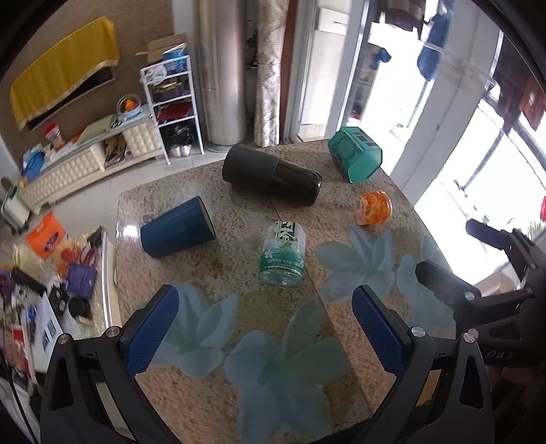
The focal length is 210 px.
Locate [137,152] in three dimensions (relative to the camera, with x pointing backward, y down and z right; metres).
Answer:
(-1.448, -0.631, -1.115)

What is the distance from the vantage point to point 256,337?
0.275 meters

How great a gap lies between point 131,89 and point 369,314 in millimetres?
1987

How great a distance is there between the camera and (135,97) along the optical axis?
1.193 meters

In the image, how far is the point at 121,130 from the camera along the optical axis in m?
1.215

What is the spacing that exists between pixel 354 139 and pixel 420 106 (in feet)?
8.005

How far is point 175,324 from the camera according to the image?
27.6cm

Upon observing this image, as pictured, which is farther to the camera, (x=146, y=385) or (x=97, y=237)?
(x=97, y=237)

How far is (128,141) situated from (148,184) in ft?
4.534

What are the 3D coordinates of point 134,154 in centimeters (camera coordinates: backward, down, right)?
(-144.9, -62.3, -114.1)

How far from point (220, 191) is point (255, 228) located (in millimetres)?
114

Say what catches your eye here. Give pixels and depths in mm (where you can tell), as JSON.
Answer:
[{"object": "teal tin", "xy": [355, 153], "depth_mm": 386}, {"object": "table", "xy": [212, 212]}, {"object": "green clear bottle", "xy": [283, 254]}, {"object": "black flask", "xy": [271, 176], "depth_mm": 357}, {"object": "blue cup", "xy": [175, 232], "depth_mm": 297}, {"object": "small orange jar", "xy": [373, 207], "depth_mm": 345}]

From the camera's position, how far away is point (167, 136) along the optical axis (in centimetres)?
148.1

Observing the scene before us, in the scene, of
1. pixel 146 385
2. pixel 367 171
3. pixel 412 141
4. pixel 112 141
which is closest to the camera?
pixel 146 385

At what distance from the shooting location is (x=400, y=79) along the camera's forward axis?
59.80 inches

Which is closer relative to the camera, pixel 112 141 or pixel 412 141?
pixel 412 141

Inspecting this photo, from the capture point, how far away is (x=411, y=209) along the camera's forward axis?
0.424m

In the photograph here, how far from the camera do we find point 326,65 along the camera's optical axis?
4.055ft
